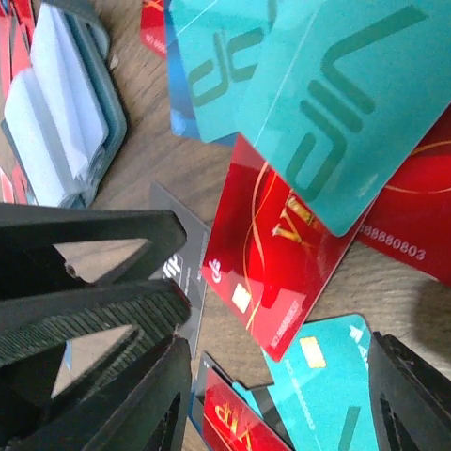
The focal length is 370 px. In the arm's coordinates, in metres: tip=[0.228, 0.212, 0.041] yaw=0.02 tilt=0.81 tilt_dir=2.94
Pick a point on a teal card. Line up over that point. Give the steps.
Teal card: at (347, 89)
Spot straight below the gripper: (346, 317)
Error right in the picture ≈ -0.001 m
Error up in the picture ≈ 0.067 m
Picture right, in the arm's axes = (cos(yaw), sin(yaw)) = (cos(0.02), sin(0.02)) = (1.000, 0.020)
Picture up, in the arm's axes = (-sin(yaw), cos(yaw)) = (-0.020, 1.000)
Move = error right * picture right + error up * picture up = -0.001 * (1.000, 0.020) + 0.067 * (-0.020, 1.000) = (-0.002, 0.067) m
Goal = tip + move = (0.228, 0.212) + (-0.002, 0.067) = (0.226, 0.279) m
Distance to move = sqrt((-0.002)^2 + 0.067^2) = 0.067 m
Lined up to begin with (within 0.02 m)? 0.067 >= 0.02, so no
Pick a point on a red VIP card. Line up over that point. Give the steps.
Red VIP card: at (272, 258)
Spot straight below the gripper: (346, 317)
Error right in the picture ≈ -0.031 m
Error up in the picture ≈ 0.012 m
Picture right, in the arm's axes = (cos(yaw), sin(yaw)) = (cos(0.02), sin(0.02)) = (1.000, 0.020)
Picture up, in the arm's axes = (-sin(yaw), cos(yaw)) = (-0.020, 1.000)
Move = error right * picture right + error up * picture up = -0.031 * (1.000, 0.020) + 0.012 * (-0.020, 1.000) = (-0.031, 0.011) m
Goal = tip + move = (0.228, 0.212) + (-0.031, 0.011) = (0.197, 0.223) m
Distance to move = sqrt((-0.031)^2 + 0.011^2) = 0.033 m
Lined up to begin with (within 0.02 m)? 0.033 >= 0.02, so no
